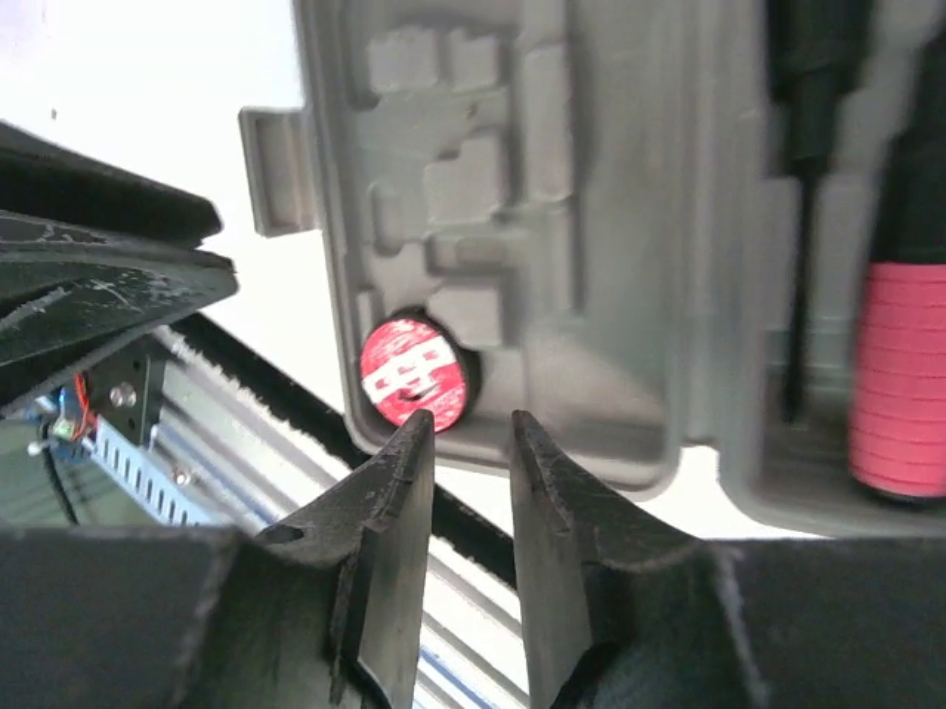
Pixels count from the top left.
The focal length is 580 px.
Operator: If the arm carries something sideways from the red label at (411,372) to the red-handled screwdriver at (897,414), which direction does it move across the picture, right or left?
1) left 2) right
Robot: 2)
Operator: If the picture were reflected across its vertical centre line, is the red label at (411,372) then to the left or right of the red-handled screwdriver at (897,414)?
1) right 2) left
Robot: 1)
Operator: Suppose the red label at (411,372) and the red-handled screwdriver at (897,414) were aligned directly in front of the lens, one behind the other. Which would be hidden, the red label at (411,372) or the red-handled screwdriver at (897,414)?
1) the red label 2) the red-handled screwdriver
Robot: 1)
